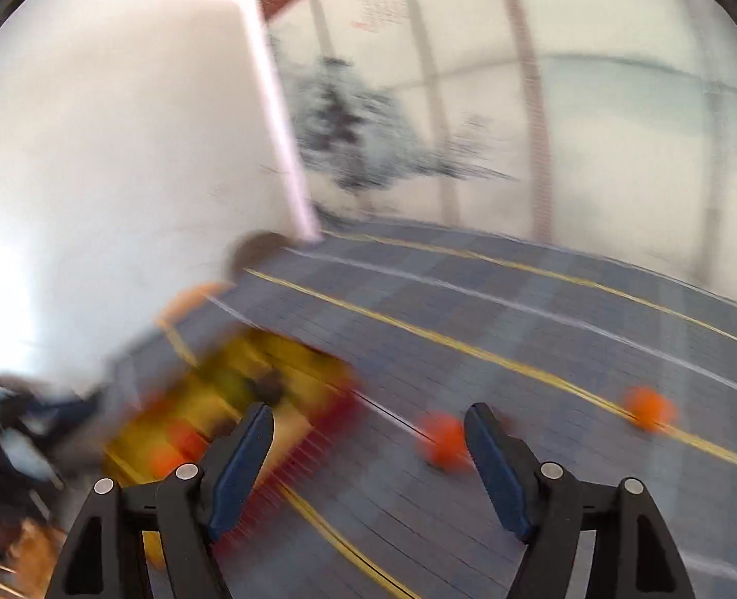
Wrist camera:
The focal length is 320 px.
Order the surface at 291,458 and the surface at 342,570 by distance to the camera: which is closest? Use a full sentence. In this photo, of the surface at 291,458 and the surface at 342,570, the one closer to the camera is the surface at 342,570.
Order the surface at 577,373 and the surface at 381,503 by distance to the camera: which is closest? Use a full sentence. In this photo, of the surface at 577,373 and the surface at 381,503, the one closer to the camera is the surface at 381,503.
Order the surface at 501,310 and the surface at 443,213 by distance to the camera: which is closest? Use a full sentence. In this photo, of the surface at 501,310 and the surface at 443,213, the one closer to the camera is the surface at 501,310.
